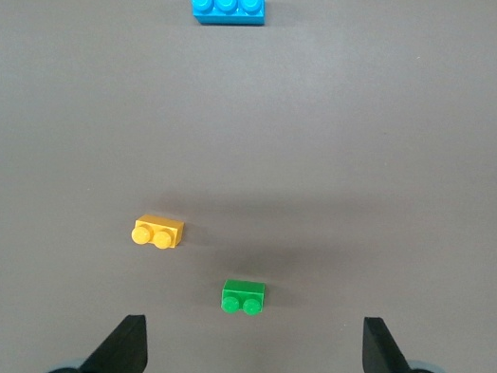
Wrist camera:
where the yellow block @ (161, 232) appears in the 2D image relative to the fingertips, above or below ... above
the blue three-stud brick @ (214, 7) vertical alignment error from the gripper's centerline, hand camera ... up: 26.6 cm
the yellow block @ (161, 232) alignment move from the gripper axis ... left: 15.8 cm / down: 3.4 cm
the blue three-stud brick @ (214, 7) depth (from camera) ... 47.4 cm
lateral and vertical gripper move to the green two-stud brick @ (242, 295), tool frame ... left: 4.7 cm / down: 13.4 cm
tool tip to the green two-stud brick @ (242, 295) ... 40.1 cm
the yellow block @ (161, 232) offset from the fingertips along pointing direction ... 35.4 cm
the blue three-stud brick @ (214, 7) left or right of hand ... left
